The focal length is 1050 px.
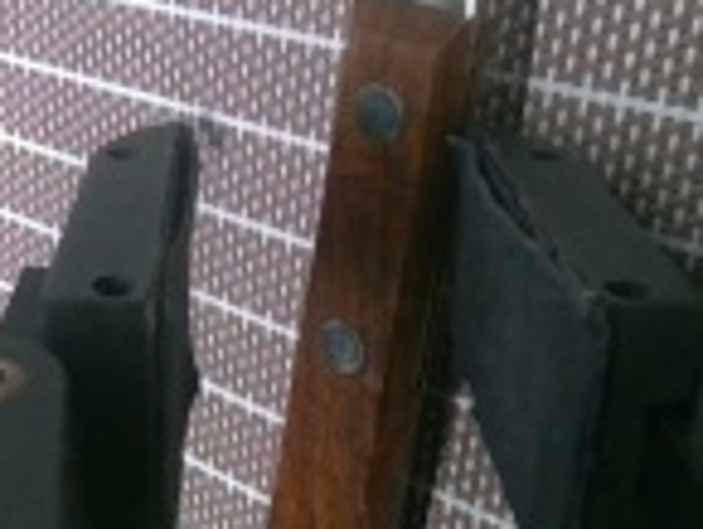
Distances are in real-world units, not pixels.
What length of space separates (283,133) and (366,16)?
0.124 ft

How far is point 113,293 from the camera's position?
2.96 inches

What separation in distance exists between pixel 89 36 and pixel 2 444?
0.316 feet

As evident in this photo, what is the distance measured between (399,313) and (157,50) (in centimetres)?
6.1

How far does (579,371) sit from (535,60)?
0.137 ft

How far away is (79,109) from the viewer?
0.150 meters

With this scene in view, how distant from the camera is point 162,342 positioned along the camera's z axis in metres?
0.076

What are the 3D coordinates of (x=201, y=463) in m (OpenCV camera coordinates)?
(-0.022, 0.028, 0.153)

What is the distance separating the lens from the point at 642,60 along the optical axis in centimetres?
10.4

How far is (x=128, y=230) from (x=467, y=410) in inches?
1.92

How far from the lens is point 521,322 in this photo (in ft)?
0.262

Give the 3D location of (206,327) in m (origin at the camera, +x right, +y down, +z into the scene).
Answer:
(-0.020, 0.009, 0.146)

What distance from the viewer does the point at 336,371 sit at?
0.341ft

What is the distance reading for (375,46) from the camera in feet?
0.308

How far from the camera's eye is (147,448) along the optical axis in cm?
7.5

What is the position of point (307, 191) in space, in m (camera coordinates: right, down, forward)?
(-0.006, -0.009, 0.130)

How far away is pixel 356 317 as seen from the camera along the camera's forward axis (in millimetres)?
101

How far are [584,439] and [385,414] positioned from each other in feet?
0.110
